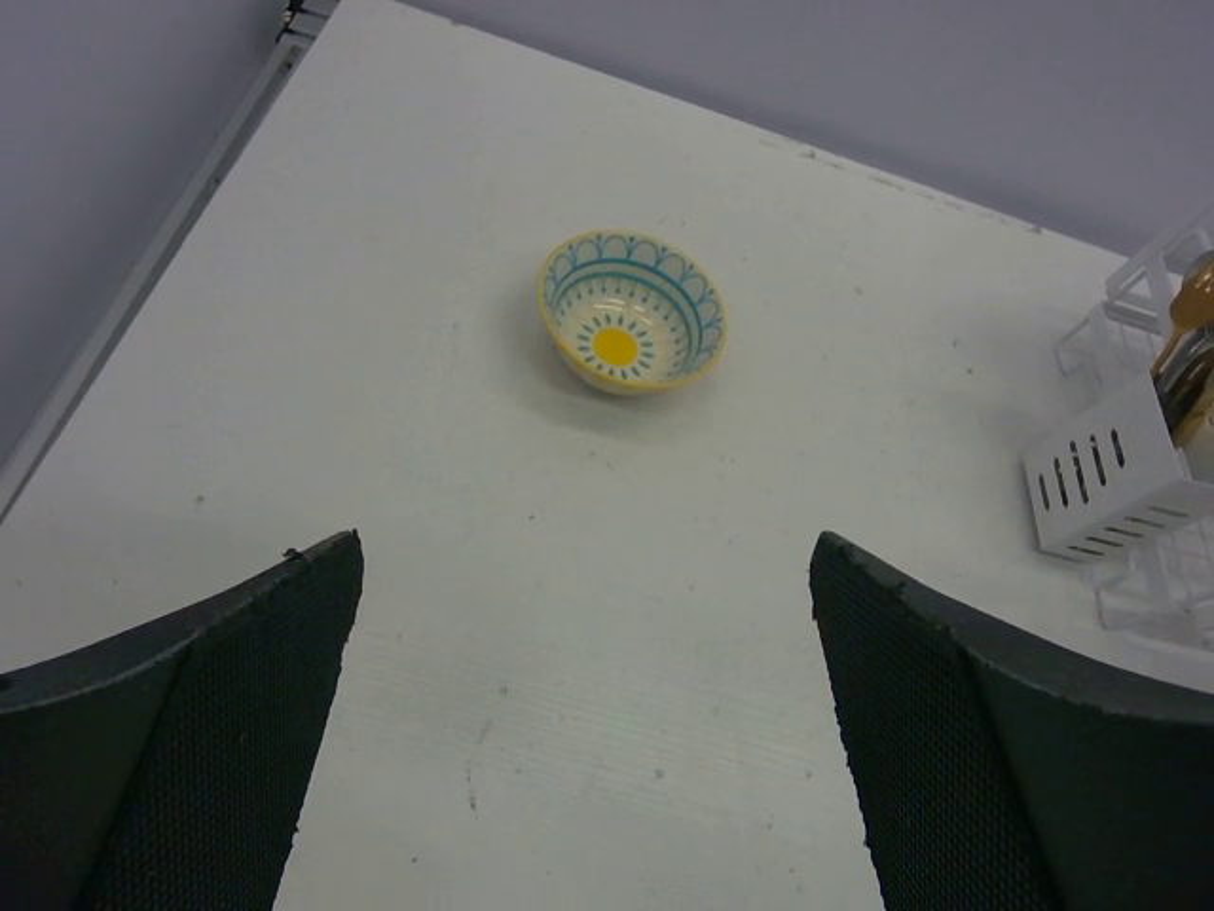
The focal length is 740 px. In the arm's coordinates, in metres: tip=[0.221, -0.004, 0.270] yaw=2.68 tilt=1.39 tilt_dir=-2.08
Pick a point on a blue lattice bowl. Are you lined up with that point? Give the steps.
Blue lattice bowl: at (634, 314)
Spot straight below the gripper: (475, 774)
Error right in the image ≈ 0.079 m
Error up in the image ≈ 0.294 m
Image right, in the arm's axes = (cos(yaw), sin(yaw)) = (cos(2.68), sin(2.68)) = (-0.895, 0.445)
Image up, in the arm's axes = (-sin(yaw), cos(yaw)) = (-0.445, -0.895)
Move = error right × image right + error up × image up = 0.079 × (-0.895, 0.445) + 0.294 × (-0.445, -0.895) = (-0.202, -0.228) m
Target = tip + move = (0.221, -0.004) + (-0.202, -0.228) = (0.019, -0.232) m
Distance to move = √((-0.202)² + (-0.228)²) = 0.305 m
Lined up (within 0.02 m)? 0.305 ≥ 0.02, so no
